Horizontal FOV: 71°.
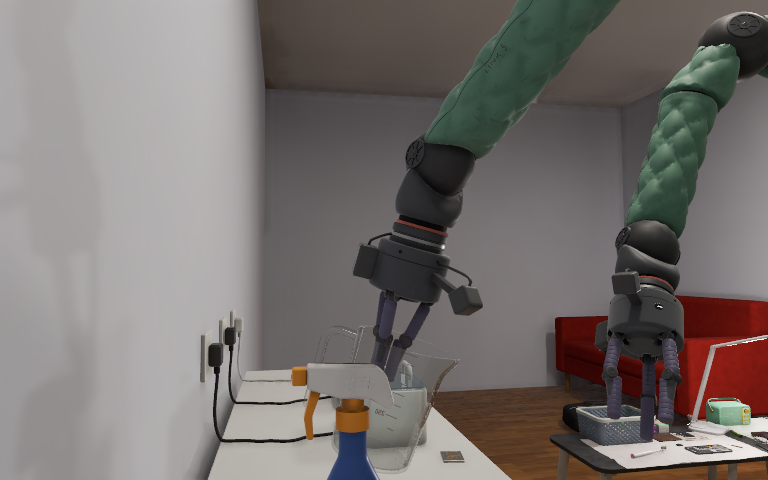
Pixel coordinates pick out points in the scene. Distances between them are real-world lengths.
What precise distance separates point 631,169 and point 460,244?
1707mm

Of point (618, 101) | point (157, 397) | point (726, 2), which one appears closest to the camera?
point (157, 397)

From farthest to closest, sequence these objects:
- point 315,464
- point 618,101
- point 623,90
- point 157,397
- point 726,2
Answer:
point 618,101
point 623,90
point 726,2
point 315,464
point 157,397

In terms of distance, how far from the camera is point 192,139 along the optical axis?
84.9cm

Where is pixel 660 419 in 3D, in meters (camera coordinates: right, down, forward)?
(0.285, 0.185, 0.552)

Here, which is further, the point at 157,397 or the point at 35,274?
the point at 157,397

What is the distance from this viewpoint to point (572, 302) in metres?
4.76

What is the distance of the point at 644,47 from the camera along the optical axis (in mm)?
3584

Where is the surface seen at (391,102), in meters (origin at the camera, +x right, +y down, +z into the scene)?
(0.064, -1.166, 4.544)

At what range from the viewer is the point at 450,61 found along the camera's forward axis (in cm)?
380.6

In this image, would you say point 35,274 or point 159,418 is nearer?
point 35,274

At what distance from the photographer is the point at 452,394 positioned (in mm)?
4392

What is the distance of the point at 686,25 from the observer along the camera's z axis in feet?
10.70

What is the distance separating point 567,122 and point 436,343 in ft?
7.57

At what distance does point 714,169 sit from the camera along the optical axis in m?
3.87

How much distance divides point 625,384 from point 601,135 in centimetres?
236.2

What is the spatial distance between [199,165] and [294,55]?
3001 mm

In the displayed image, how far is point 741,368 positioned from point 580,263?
6.019 feet

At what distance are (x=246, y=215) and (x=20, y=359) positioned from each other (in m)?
1.88

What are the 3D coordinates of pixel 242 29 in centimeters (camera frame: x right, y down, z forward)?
(-49.8, -74.0, 188.5)

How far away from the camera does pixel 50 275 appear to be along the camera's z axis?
0.33m

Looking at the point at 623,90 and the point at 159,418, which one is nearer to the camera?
the point at 159,418

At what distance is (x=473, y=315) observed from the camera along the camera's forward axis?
4.58m
